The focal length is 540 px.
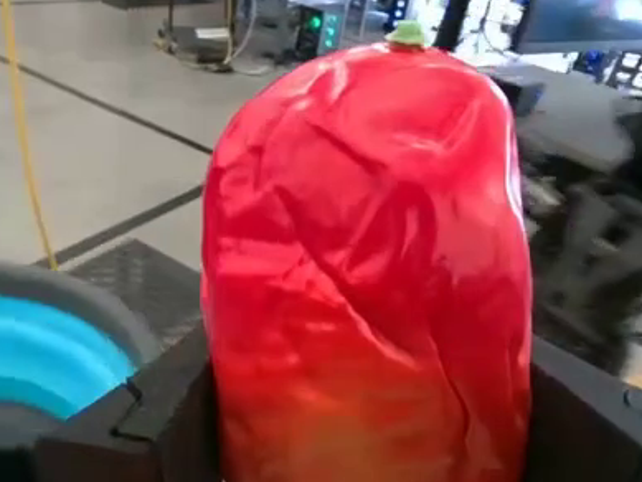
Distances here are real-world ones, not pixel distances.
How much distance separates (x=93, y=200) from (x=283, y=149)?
2.504 meters

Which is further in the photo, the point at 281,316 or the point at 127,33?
the point at 127,33

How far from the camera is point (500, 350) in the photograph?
74mm

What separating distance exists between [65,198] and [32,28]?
2822 millimetres

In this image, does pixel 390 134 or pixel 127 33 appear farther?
pixel 127 33

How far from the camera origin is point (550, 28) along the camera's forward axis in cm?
82.5

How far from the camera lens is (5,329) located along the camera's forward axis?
0.867ft

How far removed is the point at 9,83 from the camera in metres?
3.291

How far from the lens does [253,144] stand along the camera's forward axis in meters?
0.076

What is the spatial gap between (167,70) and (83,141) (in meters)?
1.420

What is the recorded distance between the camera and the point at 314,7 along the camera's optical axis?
4.740 meters

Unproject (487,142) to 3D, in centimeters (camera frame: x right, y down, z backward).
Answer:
(2.3, -1.4, -7.5)

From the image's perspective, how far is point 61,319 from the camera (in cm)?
26.4

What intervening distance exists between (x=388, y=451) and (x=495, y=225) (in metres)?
0.034

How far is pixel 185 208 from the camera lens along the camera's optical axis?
242.1 centimetres

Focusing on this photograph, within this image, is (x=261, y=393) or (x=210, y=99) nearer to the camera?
(x=261, y=393)

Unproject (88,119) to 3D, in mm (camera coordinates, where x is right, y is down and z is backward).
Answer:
(-1351, -704, -3061)

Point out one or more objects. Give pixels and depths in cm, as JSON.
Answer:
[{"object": "red-yellow oblong fruit", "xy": [365, 255], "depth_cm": 7.1}]
